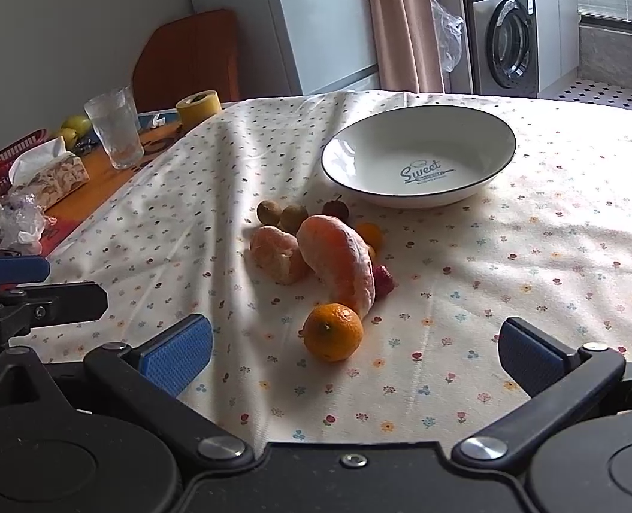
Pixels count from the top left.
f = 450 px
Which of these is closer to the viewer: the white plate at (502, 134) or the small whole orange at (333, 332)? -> The small whole orange is nearer the lens.
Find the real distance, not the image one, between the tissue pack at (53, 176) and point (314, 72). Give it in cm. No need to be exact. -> About 84 centimeters.
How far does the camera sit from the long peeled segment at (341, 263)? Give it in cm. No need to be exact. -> Roughly 33 centimeters from the viewpoint.
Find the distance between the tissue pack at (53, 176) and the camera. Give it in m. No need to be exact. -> That's 0.66 meters.
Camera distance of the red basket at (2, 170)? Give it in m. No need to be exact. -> Close to 0.68 meters.
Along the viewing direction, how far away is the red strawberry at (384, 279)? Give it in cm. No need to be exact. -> Roughly 34 centimeters.
